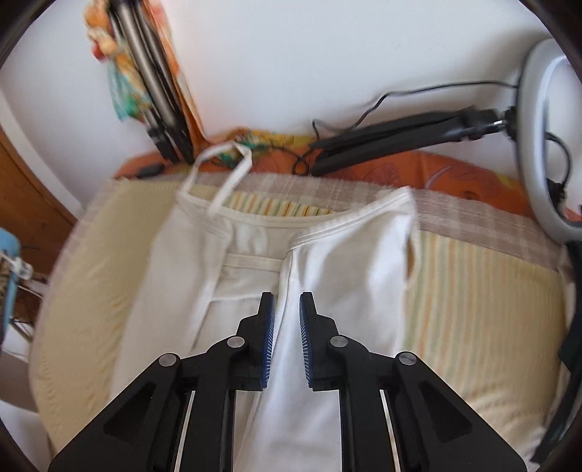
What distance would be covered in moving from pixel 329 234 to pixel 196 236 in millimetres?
123

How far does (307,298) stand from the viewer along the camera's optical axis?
0.11 meters

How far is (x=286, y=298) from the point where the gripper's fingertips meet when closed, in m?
0.02

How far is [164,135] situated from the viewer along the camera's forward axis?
266mm

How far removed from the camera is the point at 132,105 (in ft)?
0.66

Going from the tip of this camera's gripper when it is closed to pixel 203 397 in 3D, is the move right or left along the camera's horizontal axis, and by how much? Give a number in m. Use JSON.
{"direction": "left", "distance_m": 0.027}

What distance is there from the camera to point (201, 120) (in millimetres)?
280

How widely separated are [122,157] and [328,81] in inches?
20.28

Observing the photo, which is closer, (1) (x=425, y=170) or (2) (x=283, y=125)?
(1) (x=425, y=170)

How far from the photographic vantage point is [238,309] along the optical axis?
152mm

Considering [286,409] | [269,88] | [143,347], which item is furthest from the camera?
[269,88]

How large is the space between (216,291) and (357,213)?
0.392ft

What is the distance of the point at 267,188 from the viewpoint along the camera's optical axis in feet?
0.72

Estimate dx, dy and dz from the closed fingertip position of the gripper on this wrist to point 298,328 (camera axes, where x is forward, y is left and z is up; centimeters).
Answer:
(0.6, -0.6, -2.1)

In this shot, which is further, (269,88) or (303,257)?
(269,88)

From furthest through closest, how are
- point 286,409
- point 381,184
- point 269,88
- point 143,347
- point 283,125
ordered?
point 283,125
point 269,88
point 381,184
point 143,347
point 286,409

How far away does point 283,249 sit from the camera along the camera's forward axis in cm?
17.6

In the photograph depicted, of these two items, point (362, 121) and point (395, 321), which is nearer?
point (395, 321)

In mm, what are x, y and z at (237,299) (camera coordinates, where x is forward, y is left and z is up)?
(156, 37, -44)

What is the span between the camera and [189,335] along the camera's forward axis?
14.6 centimetres

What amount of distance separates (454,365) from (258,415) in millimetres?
135

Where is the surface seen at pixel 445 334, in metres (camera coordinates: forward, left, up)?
(0.113, -0.107, -0.065)

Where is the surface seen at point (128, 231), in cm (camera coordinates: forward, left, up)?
(23.9, 21.1, 1.1)

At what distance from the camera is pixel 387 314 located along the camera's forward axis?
0.409 ft

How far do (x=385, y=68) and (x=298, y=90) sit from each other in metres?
0.10

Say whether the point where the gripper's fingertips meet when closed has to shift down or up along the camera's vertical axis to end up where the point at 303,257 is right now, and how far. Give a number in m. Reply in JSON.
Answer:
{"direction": "up", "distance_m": 0.025}

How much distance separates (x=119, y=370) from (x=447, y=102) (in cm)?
41.7
